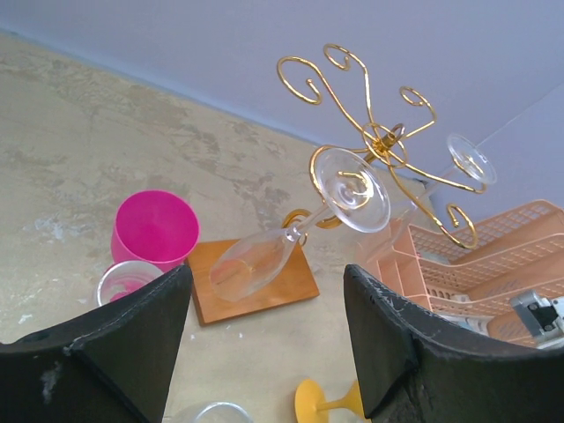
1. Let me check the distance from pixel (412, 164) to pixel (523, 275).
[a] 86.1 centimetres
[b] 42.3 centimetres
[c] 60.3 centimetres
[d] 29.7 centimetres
b
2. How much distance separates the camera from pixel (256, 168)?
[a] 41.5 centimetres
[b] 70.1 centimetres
b
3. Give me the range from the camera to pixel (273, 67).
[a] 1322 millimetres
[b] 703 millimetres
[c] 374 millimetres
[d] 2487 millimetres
b
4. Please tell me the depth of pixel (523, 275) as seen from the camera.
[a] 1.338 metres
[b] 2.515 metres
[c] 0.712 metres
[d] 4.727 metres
c
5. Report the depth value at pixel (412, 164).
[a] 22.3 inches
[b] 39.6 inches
b
